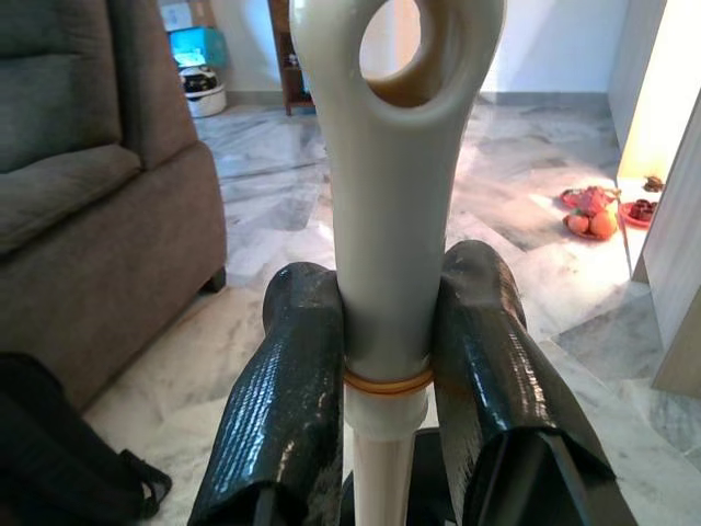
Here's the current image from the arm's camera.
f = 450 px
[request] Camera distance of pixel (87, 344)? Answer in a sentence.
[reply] Its depth is about 90.6 centimetres.
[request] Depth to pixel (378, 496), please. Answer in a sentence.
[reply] It's about 13.2 centimetres away.
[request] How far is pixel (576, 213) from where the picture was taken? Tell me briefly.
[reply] Around 138.7 centimetres.
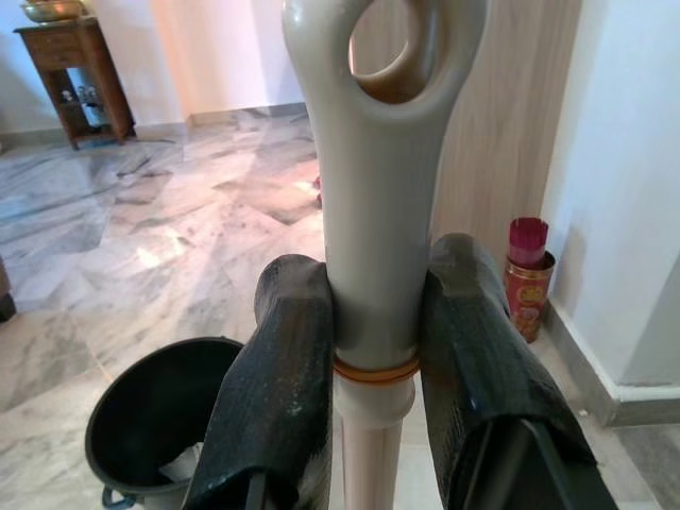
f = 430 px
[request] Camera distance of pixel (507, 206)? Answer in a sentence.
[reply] Its depth is about 104.9 centimetres.
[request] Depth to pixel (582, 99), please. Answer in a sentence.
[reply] It's about 85.5 centimetres away.
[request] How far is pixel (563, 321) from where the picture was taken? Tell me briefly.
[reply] Around 97.9 centimetres.
